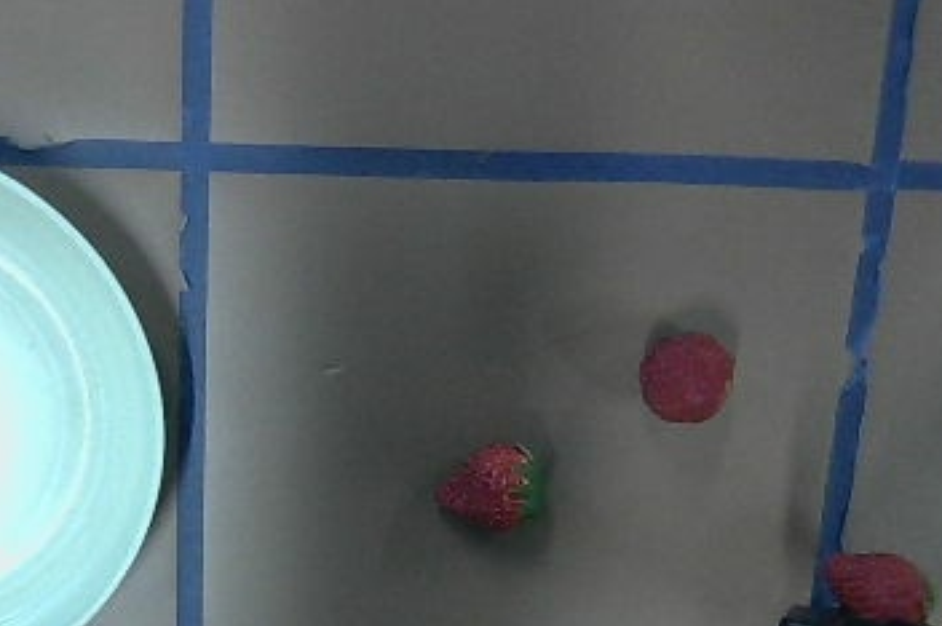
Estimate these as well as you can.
From this photo, how wide is the strawberry seen at (491, 490)?
It measures about 0.036 metres.
Work out how far the strawberry seen at (491, 490) is from the camera's viewpoint.
About 0.427 metres from the camera.
